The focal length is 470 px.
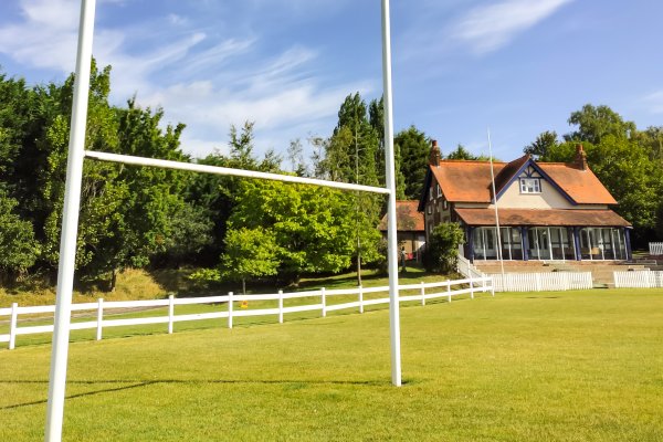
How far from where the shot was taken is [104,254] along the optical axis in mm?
35969

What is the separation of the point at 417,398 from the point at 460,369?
1.73m

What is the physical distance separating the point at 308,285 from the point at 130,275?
1615 centimetres

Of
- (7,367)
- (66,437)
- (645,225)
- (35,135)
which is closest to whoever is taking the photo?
(66,437)

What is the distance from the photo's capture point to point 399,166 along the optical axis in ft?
209

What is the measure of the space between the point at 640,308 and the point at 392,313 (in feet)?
45.6

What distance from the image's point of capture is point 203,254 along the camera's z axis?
4931 cm

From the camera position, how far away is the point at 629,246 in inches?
1618

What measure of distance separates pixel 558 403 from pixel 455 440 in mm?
1650

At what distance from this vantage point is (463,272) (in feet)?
113

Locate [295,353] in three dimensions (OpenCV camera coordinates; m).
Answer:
(-0.69, 2.53, 8.92)

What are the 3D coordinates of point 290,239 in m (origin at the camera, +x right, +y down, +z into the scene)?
(-3.31, 1.45, 37.22)

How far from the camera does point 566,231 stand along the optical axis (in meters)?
41.6

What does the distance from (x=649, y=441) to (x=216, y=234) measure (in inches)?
1916

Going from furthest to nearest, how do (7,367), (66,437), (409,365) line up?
1. (7,367)
2. (409,365)
3. (66,437)

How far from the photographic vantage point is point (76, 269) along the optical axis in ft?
118

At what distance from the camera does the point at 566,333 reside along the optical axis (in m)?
10.4

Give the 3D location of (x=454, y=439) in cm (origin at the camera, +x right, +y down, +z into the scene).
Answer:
(103, 183, 390)

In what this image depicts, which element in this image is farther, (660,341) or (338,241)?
(338,241)

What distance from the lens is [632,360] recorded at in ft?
22.7

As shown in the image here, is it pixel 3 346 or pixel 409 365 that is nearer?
pixel 409 365

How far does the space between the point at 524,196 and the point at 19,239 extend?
1567 inches

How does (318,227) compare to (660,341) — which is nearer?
(660,341)
